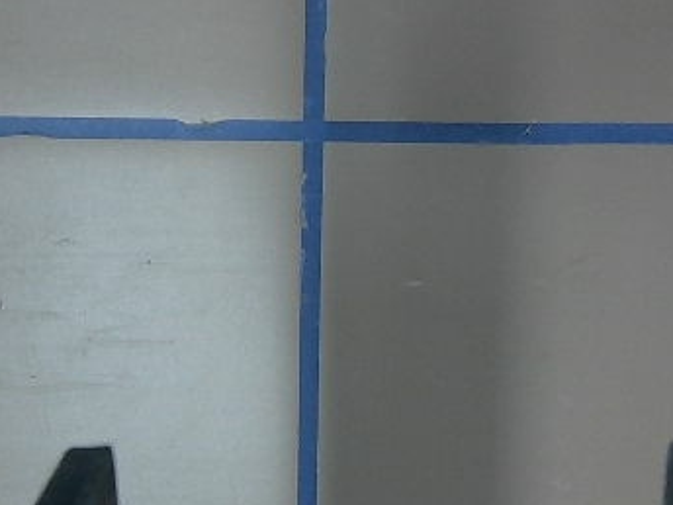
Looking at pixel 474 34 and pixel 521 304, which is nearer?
pixel 474 34

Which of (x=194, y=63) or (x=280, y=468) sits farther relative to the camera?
(x=280, y=468)

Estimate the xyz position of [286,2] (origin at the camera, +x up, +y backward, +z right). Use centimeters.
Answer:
(11.4, -41.6, -2.3)

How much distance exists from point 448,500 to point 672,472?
13.57 inches

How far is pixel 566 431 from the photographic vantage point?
0.467m

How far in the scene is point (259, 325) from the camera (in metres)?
0.451

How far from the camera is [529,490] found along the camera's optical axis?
1.556 ft

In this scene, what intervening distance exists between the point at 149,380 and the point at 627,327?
238 mm

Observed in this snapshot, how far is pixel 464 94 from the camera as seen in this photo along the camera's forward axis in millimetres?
428

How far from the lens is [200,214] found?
1.435ft

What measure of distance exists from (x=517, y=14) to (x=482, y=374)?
0.574 feet

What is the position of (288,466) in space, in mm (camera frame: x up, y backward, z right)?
(-109, -468, -25)

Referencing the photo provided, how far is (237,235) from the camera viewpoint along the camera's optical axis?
440mm

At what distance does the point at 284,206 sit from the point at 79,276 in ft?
0.347

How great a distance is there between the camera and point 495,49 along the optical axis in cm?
42.3

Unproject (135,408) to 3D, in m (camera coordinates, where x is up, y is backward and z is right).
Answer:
(-0.078, -0.459, -0.101)

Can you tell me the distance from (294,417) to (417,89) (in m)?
0.174

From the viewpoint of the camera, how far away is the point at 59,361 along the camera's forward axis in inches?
17.81

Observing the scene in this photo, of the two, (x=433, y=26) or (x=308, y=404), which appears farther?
(x=308, y=404)

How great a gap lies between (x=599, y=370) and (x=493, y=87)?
0.152 m

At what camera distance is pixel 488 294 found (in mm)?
450
